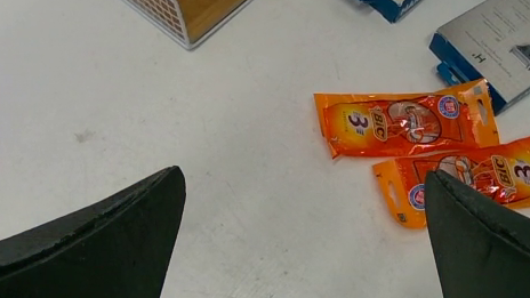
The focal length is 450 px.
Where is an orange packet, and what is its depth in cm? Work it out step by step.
Position in the image: (385, 125)
Opposite edges: (321, 128), (492, 113)
Apparent size = sqrt((492 - 321)**2 + (128 - 113)**2) = 172 px
Actual size ~ 17.9 cm
Depth = focal length * actual size / apparent size = 450 * 17.9 / 172 = 46.8 cm
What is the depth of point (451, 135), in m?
0.46
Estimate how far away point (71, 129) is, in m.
0.45
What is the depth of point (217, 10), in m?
0.52
